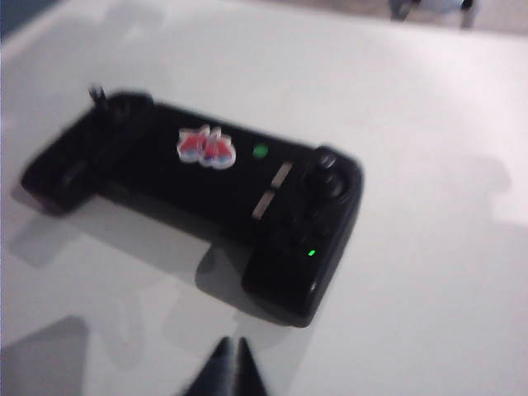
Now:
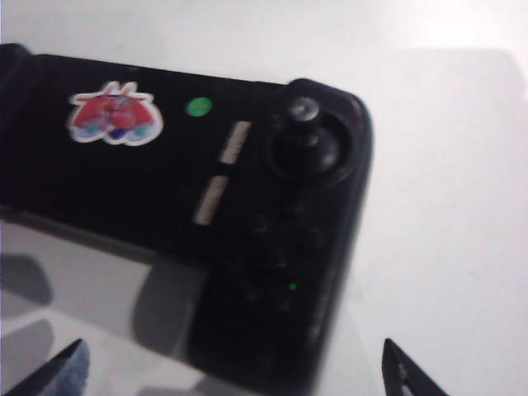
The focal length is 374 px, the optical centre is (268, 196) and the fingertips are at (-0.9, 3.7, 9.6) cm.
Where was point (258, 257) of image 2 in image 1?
[290, 235]
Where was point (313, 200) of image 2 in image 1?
[325, 210]
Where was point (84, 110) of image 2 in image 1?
[187, 142]
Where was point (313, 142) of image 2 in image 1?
[328, 180]
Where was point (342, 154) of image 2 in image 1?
[345, 189]
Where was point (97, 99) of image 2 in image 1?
[195, 137]
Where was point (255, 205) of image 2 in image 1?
[290, 209]
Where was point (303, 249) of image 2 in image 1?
[316, 234]
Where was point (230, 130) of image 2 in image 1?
[278, 168]
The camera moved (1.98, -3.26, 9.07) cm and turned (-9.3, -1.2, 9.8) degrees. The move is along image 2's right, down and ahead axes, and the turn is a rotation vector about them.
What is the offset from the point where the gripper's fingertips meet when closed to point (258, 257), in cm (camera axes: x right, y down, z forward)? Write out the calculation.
Same point in image 1: (290, 235)
Lens distortion: small
With the camera's turn undone = (290, 235) rotated by (9.3, 1.2, -9.8) degrees = (299, 169)
Shift in y = 169 - 257 = -88 px
Pixels from centre = 169 - 196 = -27 px
Depth = (focal length · move down - pixels from centre · move ahead) / shift = (374 · (-3.26) - (-27) · 9.07) / (-88) = (-1219.24 - (-244.89)) / (-88) = -974.35 / (-88) = 11.1 cm
Right of the camera = (x - centre x) · depth / focal length = (258 - 268) · 11.1 / 374 = -0.3 cm
Down from the camera = (y - centre y) · depth / focal length = (257 - 196) · 11.1 / 374 = 1.8 cm
From the fingertips = (right, down, depth) - fingertips = (-0.3, 1.8, 11.1) - (-0.9, 3.7, 9.6) = (0.6, -1.9, 1.5) cm
Between the fingers? no
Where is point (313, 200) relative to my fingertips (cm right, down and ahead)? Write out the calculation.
Same point in image 1: (325, 210)
Lens distortion: small
With the camera's turn undone = (325, 210) rotated by (9.3, 1.2, -9.8) degrees = (330, 139)
Shift in y = 139 - 200 = -61 px
Pixels from centre = 139 - 196 = -57 px
Depth = (focal length · move down - pixels from centre · move ahead) / shift = (374 · (-3.26) - (-57) · 9.07) / (-61) = (-1219.24 - (-516.99)) / (-61) = -702.25 / (-61) = 11.5 cm
Right of the camera = (x - centre x) · depth / focal length = (313 - 268) · 11.5 / 374 = 1.4 cm
Down from the camera = (y - centre y) · depth / focal length = (200 - 196) · 11.5 / 374 = 0.1 cm
From the fingertips = (right, down, depth) - fingertips = (1.4, 0.1, 11.5) - (-0.9, 3.7, 9.6) = (2.3, -3.6, 1.9) cm
Between the fingers? no
